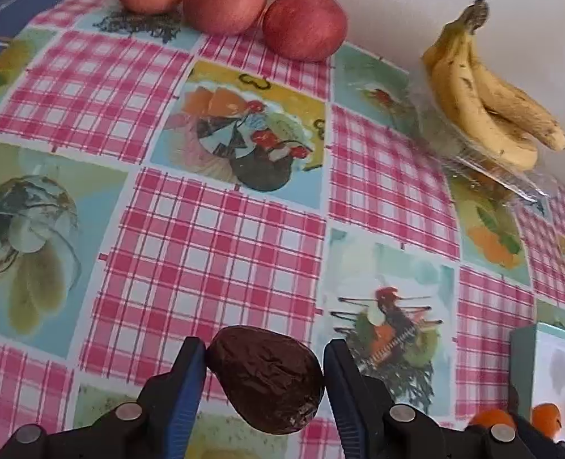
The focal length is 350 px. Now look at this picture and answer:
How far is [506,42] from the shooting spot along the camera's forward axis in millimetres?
319

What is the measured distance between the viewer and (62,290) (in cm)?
15.7

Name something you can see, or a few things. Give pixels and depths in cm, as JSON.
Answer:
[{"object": "checked tablecloth", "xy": [209, 246], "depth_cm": 19.8}, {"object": "wrinkled dark avocado", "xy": [267, 386], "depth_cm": 10.3}]

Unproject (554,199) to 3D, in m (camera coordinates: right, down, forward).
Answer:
(0.428, -0.056, 0.424)

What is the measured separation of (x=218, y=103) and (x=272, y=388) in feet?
0.678

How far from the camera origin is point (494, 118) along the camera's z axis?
298 millimetres

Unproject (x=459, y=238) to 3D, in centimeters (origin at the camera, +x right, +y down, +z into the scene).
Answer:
(15.5, 0.5, 27.6)

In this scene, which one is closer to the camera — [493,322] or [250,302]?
[250,302]

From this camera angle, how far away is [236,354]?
108 mm

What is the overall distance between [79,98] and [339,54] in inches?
10.55

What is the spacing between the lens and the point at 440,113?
261 millimetres

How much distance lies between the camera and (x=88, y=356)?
0.149 m

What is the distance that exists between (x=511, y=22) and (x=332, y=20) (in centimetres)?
23.7

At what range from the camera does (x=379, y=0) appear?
0.319m

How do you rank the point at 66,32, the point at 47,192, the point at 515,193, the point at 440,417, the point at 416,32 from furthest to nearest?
1. the point at 416,32
2. the point at 515,193
3. the point at 66,32
4. the point at 440,417
5. the point at 47,192

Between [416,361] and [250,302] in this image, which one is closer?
[250,302]

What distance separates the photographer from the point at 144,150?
207 millimetres

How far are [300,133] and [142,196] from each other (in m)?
0.128
